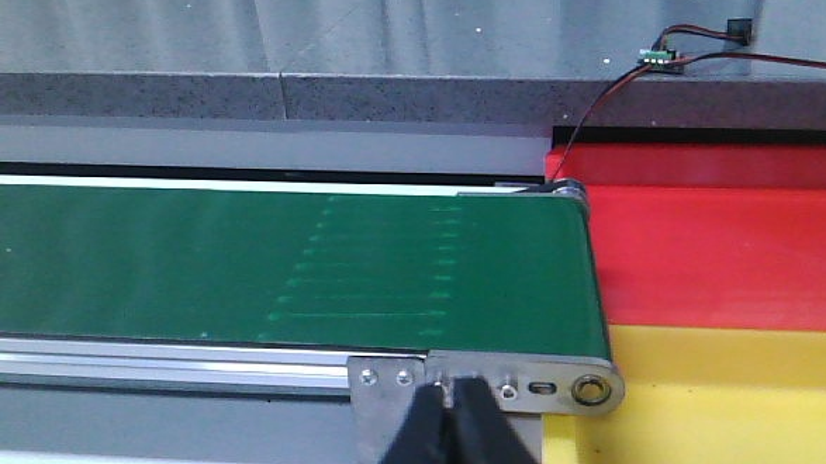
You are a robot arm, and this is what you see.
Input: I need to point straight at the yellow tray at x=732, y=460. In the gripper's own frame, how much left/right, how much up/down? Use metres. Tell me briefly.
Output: Move 0.128 metres right and 0.135 metres down.
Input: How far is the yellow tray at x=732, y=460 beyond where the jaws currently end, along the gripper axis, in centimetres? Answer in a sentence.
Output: The forward distance from the fingertips along the gripper's axis to the yellow tray at x=732, y=460 is 17.1 centimetres.
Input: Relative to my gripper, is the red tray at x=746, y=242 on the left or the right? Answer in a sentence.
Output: For alignment with the red tray at x=746, y=242, the direction of travel is right.
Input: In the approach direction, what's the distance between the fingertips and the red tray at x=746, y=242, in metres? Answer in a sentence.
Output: The fingertips would come level with the red tray at x=746, y=242 after a forward move of 0.367 metres.
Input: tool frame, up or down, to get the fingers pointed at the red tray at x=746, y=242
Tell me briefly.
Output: Move down.
